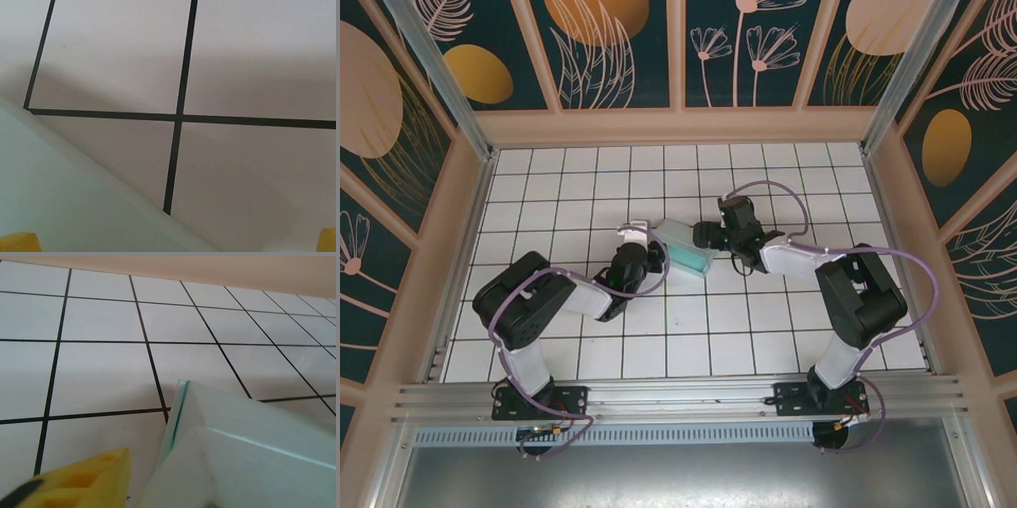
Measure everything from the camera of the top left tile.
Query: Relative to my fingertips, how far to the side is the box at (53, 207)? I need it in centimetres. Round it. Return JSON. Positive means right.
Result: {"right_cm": -5}
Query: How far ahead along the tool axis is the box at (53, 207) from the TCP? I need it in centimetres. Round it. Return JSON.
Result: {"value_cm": 3}
